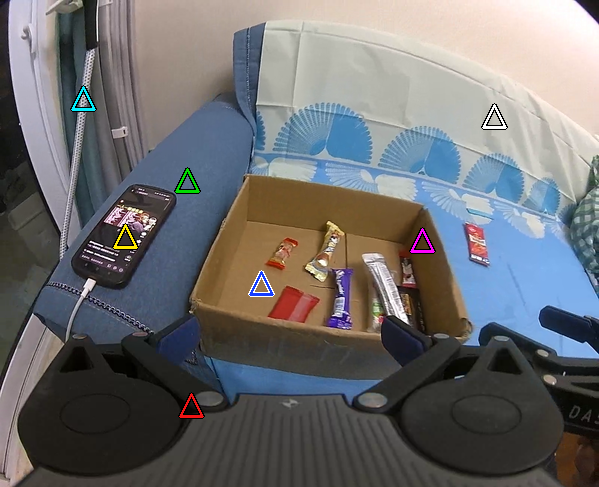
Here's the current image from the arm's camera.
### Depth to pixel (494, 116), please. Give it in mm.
625 mm

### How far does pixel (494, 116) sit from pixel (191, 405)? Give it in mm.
984 mm

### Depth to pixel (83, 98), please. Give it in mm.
462 mm

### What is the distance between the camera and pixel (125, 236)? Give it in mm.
284 mm

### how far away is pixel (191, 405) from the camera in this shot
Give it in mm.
56 mm

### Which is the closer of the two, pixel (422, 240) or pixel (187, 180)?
pixel (187, 180)

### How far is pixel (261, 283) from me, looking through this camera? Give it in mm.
446 mm

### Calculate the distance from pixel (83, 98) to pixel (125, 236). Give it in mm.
518 mm

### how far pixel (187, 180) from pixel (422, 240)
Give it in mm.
424 mm

